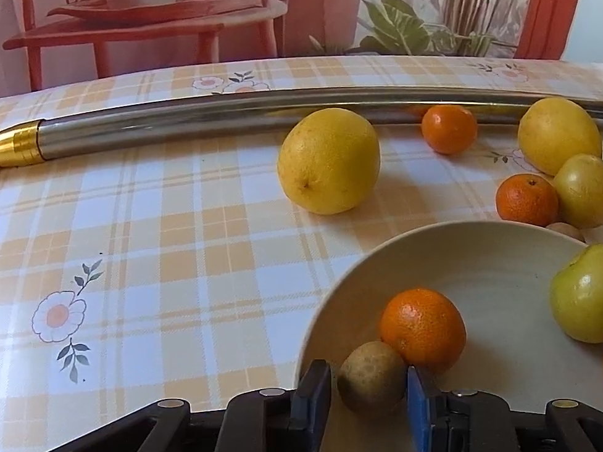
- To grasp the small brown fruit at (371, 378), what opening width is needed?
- 0.025 meters
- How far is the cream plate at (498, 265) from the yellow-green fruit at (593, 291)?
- 0.054 meters
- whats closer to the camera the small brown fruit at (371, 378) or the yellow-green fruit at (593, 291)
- the small brown fruit
